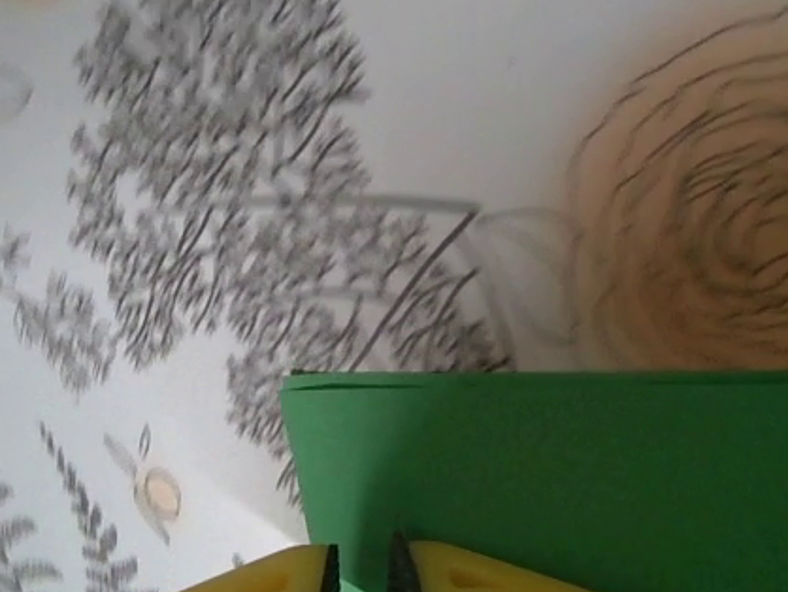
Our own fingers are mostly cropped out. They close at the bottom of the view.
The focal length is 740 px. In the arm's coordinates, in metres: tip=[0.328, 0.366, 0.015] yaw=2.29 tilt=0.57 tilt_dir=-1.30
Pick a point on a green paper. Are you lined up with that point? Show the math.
Green paper: at (773, 511)
Going straight down, the gripper lands at: (375, 571)
Offset right in the picture ≈ 0.043 m
Offset up in the picture ≈ 0.021 m
Picture right, in the arm's axes = (cos(yaw), sin(yaw)) = (cos(2.29), sin(2.29)) = (-0.659, 0.752)
Picture up, in the arm's axes = (-sin(yaw), cos(yaw)) = (-0.752, -0.659)
Move = offset right × picture right + offset up × picture up = 0.043 × (-0.659, 0.752) + 0.021 × (-0.752, -0.659) = (-0.044, 0.018) m
Goal = tip + move = (0.328, 0.366) + (-0.044, 0.018) = (0.284, 0.384) m
Length of the move = √((-0.044)² + 0.018²) = 0.048 m
Lined up (within 0.02 m)? 0.048 ≥ 0.02, so no
